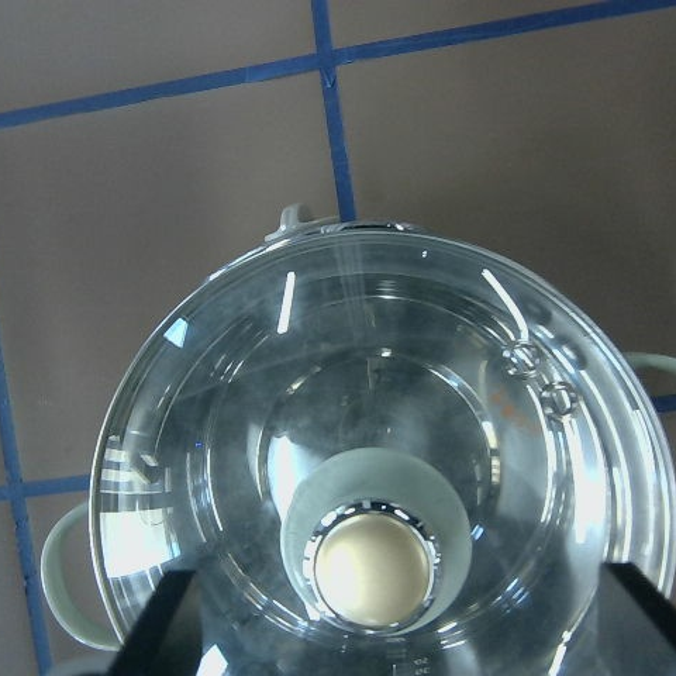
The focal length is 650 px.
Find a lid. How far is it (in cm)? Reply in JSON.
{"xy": [396, 513], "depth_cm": 21.3}
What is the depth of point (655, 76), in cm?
38.6
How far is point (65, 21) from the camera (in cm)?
41.1
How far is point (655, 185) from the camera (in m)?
0.387
